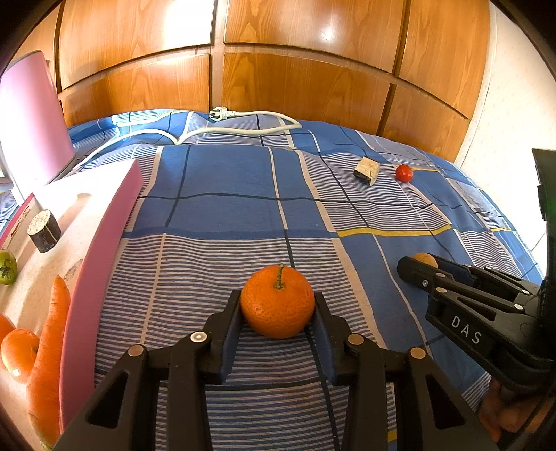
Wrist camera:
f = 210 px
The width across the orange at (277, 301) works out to four centimetres.
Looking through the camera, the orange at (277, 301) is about nine centimetres away.
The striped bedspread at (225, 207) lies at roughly eighteen centimetres from the camera.
